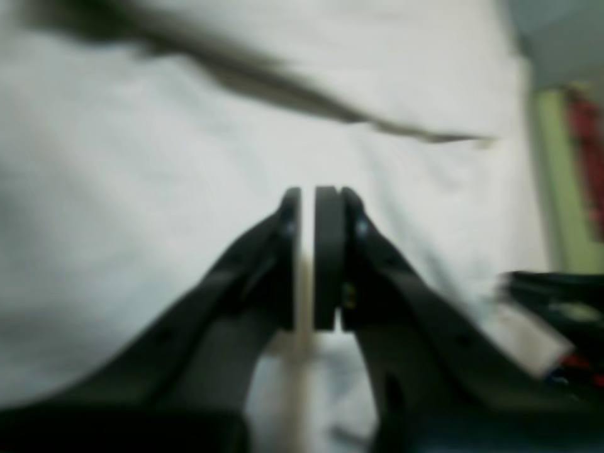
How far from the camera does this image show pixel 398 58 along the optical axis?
0.274 m

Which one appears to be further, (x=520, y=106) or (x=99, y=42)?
(x=520, y=106)

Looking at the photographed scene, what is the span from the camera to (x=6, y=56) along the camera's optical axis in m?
0.115

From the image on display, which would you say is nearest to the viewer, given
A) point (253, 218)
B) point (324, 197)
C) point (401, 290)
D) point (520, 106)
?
point (401, 290)

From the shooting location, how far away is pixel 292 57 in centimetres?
19.6

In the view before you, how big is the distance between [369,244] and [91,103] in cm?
11.4

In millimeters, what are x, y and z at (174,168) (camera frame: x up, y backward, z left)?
(24, -144, 53)

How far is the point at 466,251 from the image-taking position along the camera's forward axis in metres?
0.301

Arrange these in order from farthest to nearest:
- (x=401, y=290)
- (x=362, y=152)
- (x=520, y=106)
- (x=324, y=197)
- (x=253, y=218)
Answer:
(x=520, y=106) → (x=362, y=152) → (x=253, y=218) → (x=324, y=197) → (x=401, y=290)

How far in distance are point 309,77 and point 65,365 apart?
0.180m

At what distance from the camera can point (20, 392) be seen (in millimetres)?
106

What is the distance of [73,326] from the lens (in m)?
0.115

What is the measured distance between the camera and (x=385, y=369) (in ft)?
0.271

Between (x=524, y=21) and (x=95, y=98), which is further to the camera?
(x=524, y=21)

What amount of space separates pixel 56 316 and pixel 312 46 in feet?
0.621

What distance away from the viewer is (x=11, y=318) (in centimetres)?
10.6

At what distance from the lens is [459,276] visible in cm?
28.6

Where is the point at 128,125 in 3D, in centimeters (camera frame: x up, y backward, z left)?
(3.9, -13.5, 6.7)

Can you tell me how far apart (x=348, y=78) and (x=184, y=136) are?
12.7cm

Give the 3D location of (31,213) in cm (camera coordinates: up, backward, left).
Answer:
(0.4, -11.3, 8.7)

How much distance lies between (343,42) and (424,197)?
129mm

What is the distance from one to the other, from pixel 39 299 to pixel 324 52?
0.642ft

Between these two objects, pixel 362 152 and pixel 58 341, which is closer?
pixel 58 341
